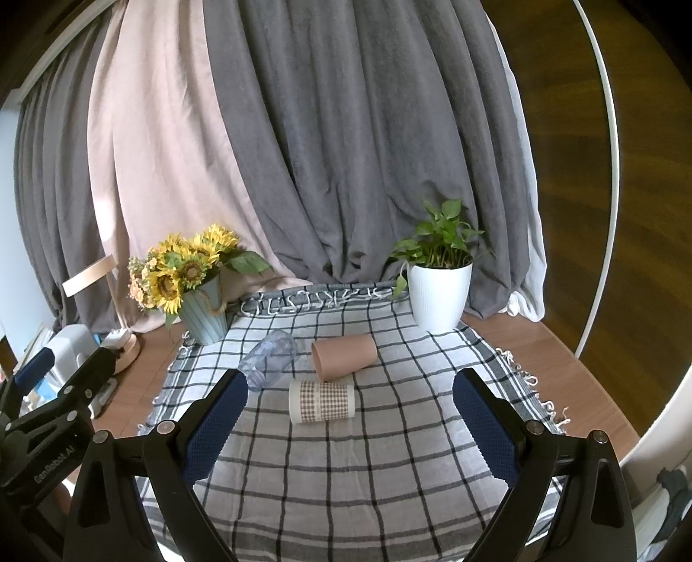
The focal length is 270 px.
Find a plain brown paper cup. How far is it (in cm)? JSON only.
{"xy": [337, 358], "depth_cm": 44.7}
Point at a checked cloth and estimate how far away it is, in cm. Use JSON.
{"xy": [397, 480], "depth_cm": 28.4}
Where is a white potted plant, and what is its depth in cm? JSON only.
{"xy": [438, 258], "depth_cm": 52.7}
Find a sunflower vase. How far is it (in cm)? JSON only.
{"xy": [203, 313], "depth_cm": 55.6}
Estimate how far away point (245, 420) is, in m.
0.39
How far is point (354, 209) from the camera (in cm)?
57.8
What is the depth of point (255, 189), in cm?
60.5
